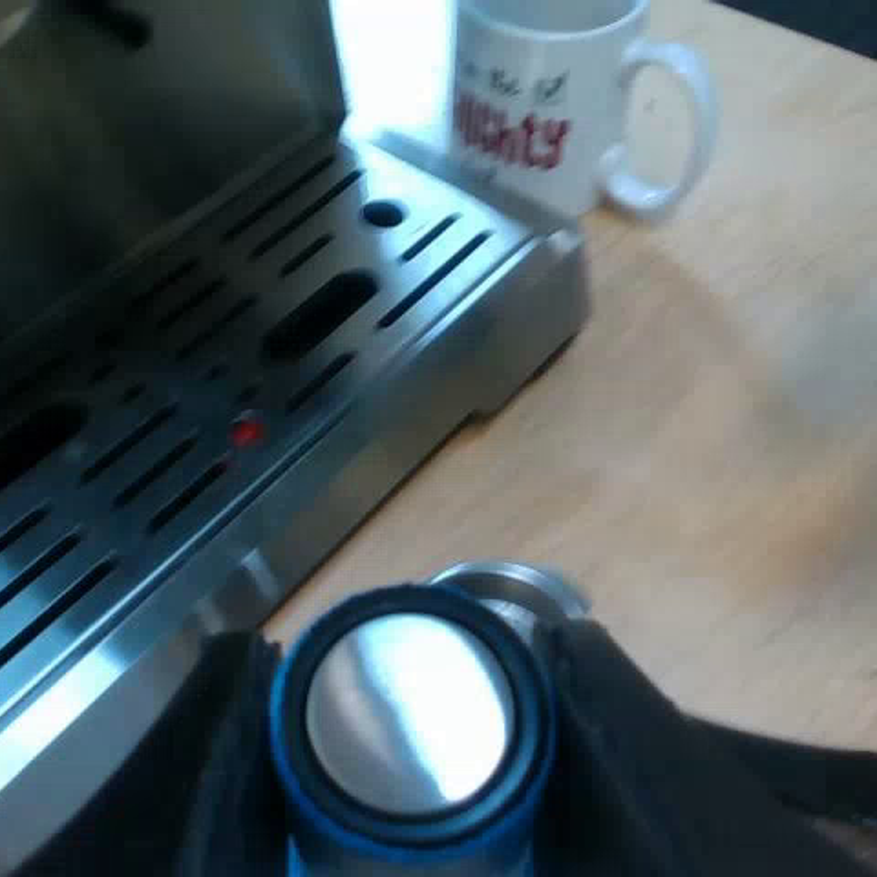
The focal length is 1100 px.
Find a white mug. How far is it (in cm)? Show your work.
Pixel: (569, 101)
Opposite edges: (450, 108), (713, 108)
Span in the image = 713 - 450 = 263 px
True span: about 11.3 cm
Depth = focal length * true span / span in the image = 1100 * 11.3 / 263 = 47.3 cm
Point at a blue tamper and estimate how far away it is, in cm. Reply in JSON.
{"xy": [413, 717], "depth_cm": 9.4}
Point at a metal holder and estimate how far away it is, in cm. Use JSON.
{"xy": [508, 585], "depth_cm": 32.3}
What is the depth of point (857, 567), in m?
0.394
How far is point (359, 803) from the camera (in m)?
0.091
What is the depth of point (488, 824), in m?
0.090
